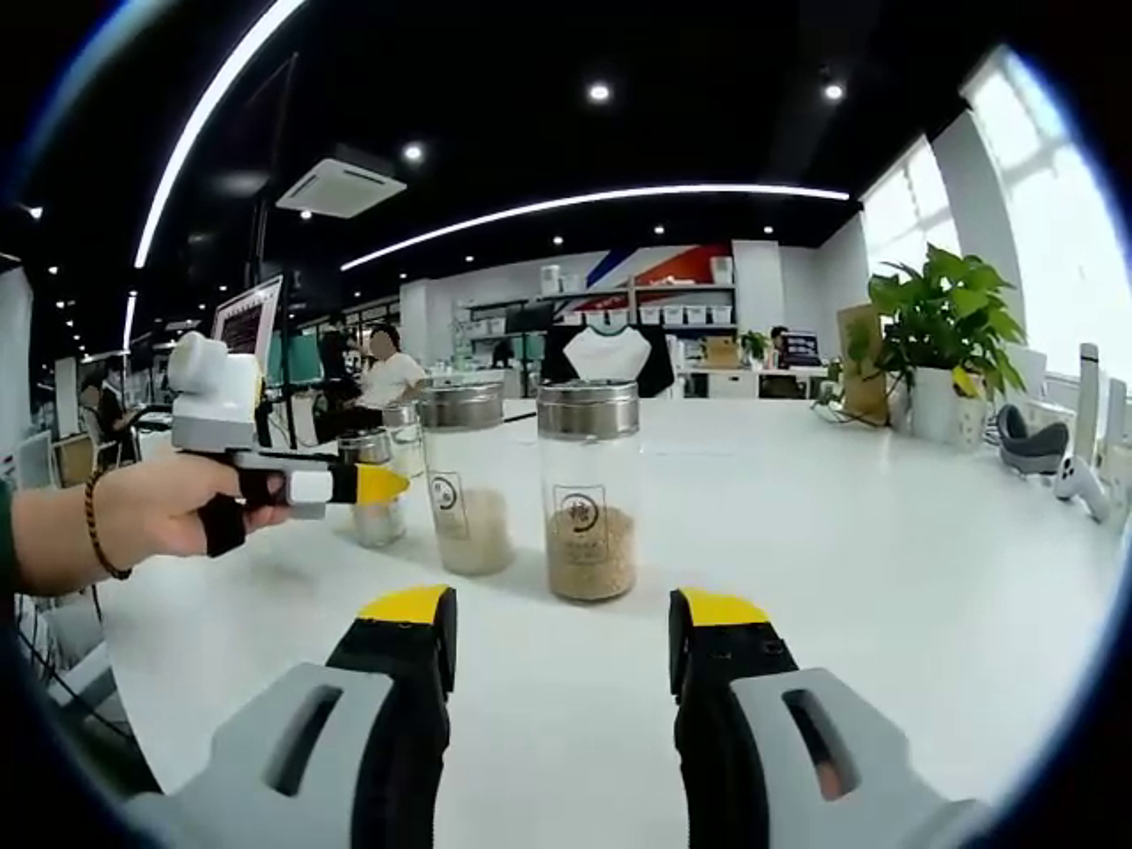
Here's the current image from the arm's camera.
Q1. To crop the seasoning bottle at (379, 522) out of this picture while leaving the ribbed steel cap at (579, 407) in, which edge, right or left, should the crop come from?
[A] right
[B] left
A1. B

Q2. Should the camera pan right to bring the seasoning bottle at (379, 522) to the centre of the shot?
[A] no
[B] yes
A2. A

Q3. Would the ribbed steel cap at (579, 407) need a longer hook than the seasoning bottle at (379, 522) to pull it in to the camera?
[A] no
[B] yes
A3. A

Q4. Cutting a taut straight cable from the camera to each object, which object, the ribbed steel cap at (579, 407) or the seasoning bottle at (379, 522), gets the shorter cable?
[A] the ribbed steel cap
[B] the seasoning bottle
A4. A

